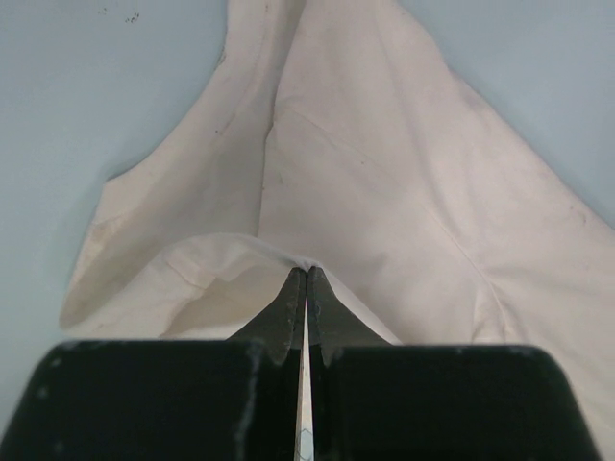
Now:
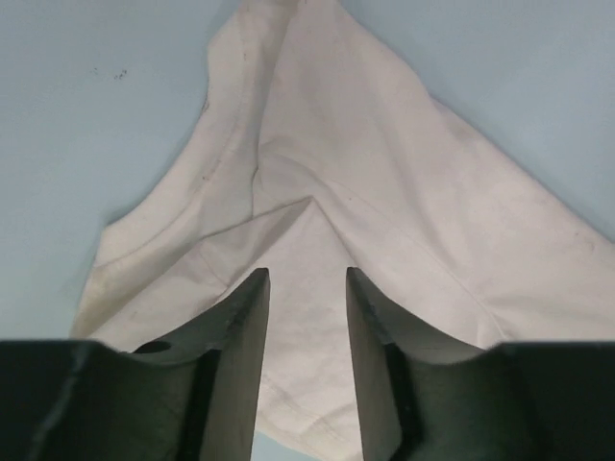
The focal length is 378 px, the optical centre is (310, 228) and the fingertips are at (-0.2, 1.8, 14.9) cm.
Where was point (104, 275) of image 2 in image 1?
[104, 233]
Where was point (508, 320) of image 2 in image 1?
[505, 290]
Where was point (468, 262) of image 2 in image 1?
[472, 231]
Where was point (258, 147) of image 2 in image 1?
[274, 104]
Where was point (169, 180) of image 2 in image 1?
[180, 132]
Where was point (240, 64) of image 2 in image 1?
[261, 16]
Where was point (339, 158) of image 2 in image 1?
[354, 121]
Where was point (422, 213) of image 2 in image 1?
[431, 180]
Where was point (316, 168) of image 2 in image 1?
[331, 130]
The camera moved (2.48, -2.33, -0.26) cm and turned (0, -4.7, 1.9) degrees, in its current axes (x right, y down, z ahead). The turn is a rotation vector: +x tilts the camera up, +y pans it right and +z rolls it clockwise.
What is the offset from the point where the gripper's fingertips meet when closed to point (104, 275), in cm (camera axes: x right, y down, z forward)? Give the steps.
Same point in image 1: (104, 233)
Lens distortion: small
Without the rotation = (104, 233) rotated by (0, 4.7, -1.9) degrees = (143, 239)
Disparity in x = 143 - 104 = 39 px
Pixels from centre = 143 - 310 = -167 px
Depth = (focal length * move right - pixels from centre * move ahead) / disparity = (378 * 2.48 - (-167) * (-0.26)) / 39 = (937.44 - 43.42) / 39 = 894.02 / 39 = 22.9 cm
Right of the camera = (x - centre x) * depth / focal length = (104 - 310) * 22.9 / 378 = -12.5 cm
Down from the camera = (y - centre y) * depth / focal length = (275 - 228) * 22.9 / 378 = 2.8 cm
Offset = (right, down, depth) - fingertips = (-12.5, 2.8, 22.9) - (-0.2, 1.8, 14.9) = (-12.3, 1.0, 8.0) cm
Is that point where the fingertips would close? no
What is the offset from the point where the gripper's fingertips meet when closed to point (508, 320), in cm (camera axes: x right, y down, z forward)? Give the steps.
Same point in image 1: (505, 290)
Lens distortion: small
Without the rotation = (505, 290) rotated by (0, 4.7, -1.9) degrees = (548, 286)
Disparity in x = 548 - 508 = 40 px
Pixels from centre = 548 - 310 = 238 px
Depth = (focal length * move right - pixels from centre * move ahead) / disparity = (378 * 2.48 - 238 * (-0.26)) / 40 = (937.44 - (-61.88)) / 40 = 999.32 / 40 = 25.0 cm
Right of the camera ≈ 13.3 cm
Down from the camera ≈ 6.2 cm
Offset = (right, down, depth) - fingertips = (13.3, 6.2, 25.0) - (-0.2, 1.8, 14.9) = (13.5, 4.4, 10.1) cm
Is that point where the fingertips would close? no
